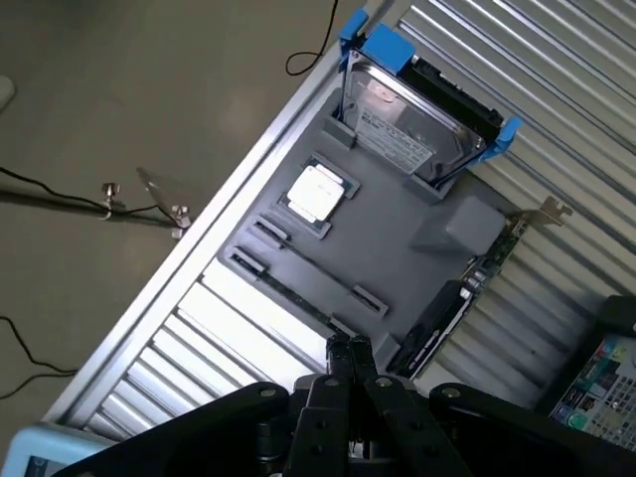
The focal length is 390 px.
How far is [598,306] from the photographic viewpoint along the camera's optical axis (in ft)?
1.212

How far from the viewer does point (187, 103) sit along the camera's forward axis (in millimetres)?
1247

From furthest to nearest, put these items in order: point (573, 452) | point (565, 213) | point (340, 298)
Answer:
point (340, 298) > point (565, 213) > point (573, 452)

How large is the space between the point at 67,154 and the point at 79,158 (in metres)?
0.046

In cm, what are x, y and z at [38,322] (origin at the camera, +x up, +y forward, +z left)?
(-25.5, 123.7, 89.2)

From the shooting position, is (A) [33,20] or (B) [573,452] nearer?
(B) [573,452]

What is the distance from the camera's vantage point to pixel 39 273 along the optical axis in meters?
1.246

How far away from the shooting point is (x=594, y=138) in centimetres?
37.9

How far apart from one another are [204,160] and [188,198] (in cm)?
12.9

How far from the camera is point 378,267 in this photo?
0.368 meters

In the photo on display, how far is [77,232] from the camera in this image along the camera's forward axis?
4.106 feet

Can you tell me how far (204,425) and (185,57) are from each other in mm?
1395

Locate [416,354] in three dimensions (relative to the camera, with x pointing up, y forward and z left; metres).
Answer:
(-0.084, 0.295, -0.075)

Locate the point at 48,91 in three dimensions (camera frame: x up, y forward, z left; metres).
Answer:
(0.495, 1.268, 0.883)

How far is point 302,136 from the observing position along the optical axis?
0.376 metres

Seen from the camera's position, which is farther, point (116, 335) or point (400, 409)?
point (116, 335)

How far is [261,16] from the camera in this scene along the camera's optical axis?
1.259 meters

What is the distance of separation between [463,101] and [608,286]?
0.891 feet

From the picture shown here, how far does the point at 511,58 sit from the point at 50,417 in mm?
568

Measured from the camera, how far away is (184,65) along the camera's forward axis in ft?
4.121

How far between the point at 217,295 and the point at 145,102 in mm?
1106

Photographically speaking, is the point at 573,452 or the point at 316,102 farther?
the point at 316,102

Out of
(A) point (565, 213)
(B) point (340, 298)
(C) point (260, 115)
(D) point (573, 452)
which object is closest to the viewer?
(D) point (573, 452)
